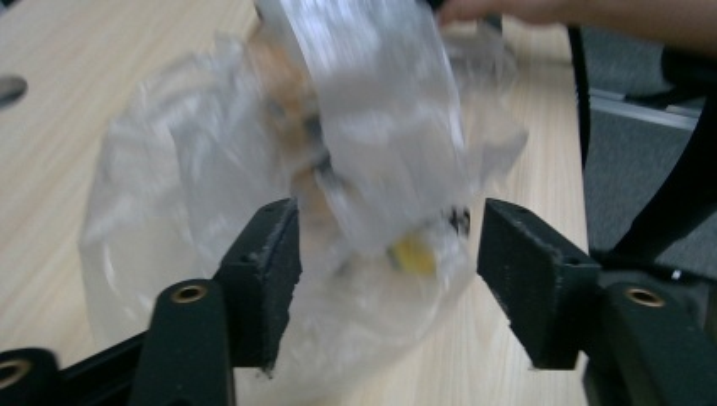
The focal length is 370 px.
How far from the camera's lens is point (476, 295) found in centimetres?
24.3

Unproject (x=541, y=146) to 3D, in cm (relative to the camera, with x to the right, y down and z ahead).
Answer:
(15.6, -4.9, 31.2)

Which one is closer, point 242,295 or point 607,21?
point 242,295

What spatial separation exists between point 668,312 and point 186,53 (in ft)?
1.351

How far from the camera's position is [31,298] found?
9.31 inches

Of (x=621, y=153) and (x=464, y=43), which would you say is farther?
(x=621, y=153)

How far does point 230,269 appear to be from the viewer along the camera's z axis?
0.234 ft

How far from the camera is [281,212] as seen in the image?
95 millimetres

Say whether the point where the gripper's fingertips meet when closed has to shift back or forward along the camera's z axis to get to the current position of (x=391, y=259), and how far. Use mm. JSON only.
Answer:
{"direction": "forward", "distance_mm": 138}

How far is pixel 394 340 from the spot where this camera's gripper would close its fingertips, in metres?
0.138

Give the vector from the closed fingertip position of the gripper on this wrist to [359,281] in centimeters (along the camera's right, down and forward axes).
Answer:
(-0.9, 4.5, 13.3)

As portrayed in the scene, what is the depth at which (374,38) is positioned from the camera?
163mm

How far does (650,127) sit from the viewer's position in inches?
44.72

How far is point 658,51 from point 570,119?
1400 millimetres

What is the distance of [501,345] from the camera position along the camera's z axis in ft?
0.745

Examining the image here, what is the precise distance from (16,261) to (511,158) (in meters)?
0.374

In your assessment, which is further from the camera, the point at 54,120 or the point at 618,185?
the point at 618,185

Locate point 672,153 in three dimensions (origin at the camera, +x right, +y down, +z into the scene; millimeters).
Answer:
(936, -150, 1087)

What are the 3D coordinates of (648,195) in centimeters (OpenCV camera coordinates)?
(80.5, -2.2, 101.1)

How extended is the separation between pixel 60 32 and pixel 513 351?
50.8 centimetres

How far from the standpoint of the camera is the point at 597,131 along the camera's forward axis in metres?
1.123

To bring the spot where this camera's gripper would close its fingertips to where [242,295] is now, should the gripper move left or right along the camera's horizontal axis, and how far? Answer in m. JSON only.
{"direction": "left", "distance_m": 0.032}

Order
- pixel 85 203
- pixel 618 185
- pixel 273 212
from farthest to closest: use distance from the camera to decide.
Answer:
pixel 618 185
pixel 85 203
pixel 273 212

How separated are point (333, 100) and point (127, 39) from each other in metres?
0.333

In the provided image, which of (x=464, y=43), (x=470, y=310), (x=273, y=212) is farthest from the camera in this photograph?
(x=464, y=43)

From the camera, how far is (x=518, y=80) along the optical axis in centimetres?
35.2

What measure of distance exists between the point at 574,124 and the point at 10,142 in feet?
1.579
